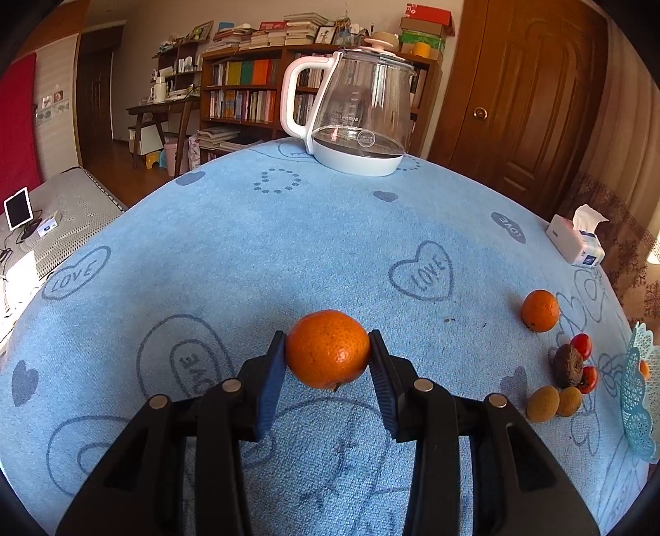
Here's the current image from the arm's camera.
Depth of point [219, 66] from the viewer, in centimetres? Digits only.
128.2

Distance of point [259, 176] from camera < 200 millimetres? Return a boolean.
false

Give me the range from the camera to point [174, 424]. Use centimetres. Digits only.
5.8

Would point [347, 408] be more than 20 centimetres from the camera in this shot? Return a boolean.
false

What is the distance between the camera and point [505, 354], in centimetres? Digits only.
15.6

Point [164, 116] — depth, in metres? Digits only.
2.041

